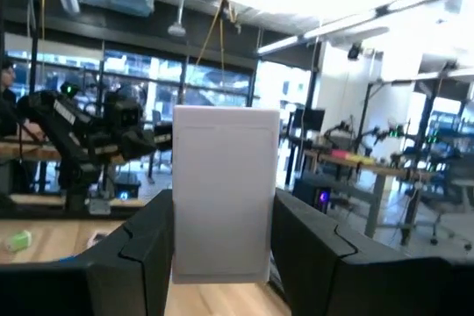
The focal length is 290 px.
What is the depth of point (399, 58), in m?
3.808
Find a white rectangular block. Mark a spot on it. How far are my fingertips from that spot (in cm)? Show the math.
Where the fingertips would meet: at (226, 203), depth ≈ 10.9 cm
White rectangular block: at (224, 136), depth ≈ 9.6 cm
Forward = object depth − fingertip depth = 9.6 − 10.9 = -1.3 cm
Right of the fingertips ≈ -0.2 cm
Down from the fingertips ≈ -2.5 cm
Distance = √(forward² + right² + down²) = √((-1.3)² + (-0.2)² + (-2.5)²) = 2.8 cm
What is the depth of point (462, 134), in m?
3.253
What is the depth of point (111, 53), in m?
3.964
